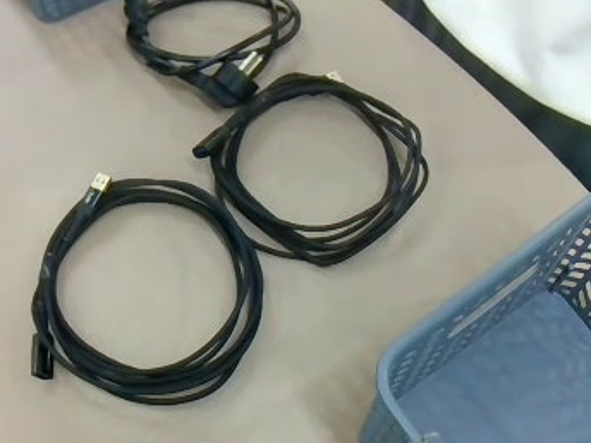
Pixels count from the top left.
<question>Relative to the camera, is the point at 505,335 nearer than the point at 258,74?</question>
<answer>yes</answer>
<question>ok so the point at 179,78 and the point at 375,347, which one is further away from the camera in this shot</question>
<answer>point at 179,78</answer>
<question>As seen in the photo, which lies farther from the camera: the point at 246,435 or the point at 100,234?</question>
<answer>point at 100,234</answer>
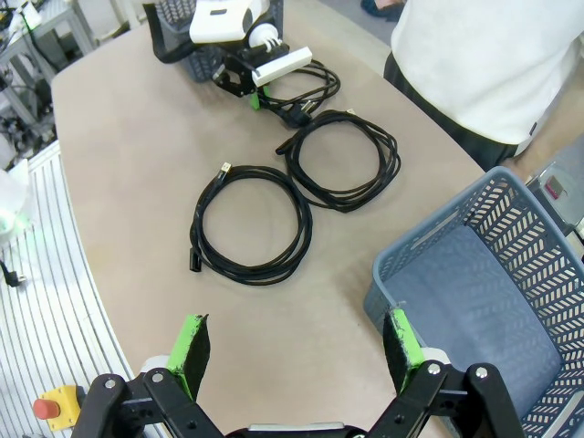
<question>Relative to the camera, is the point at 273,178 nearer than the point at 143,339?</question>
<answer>no</answer>
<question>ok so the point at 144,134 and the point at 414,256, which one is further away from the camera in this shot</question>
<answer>point at 144,134</answer>
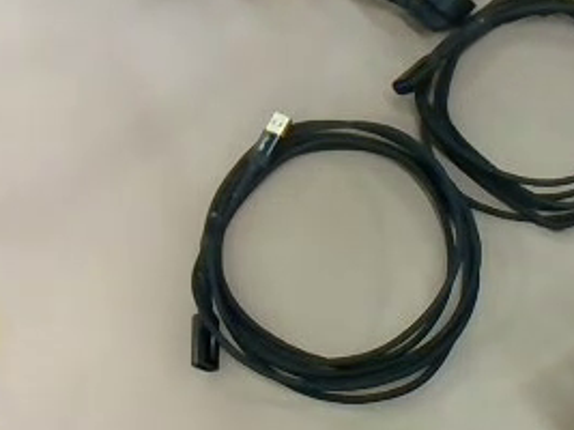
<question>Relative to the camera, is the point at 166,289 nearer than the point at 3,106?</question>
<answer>yes</answer>
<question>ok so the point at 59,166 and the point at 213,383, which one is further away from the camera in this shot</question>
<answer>point at 59,166</answer>
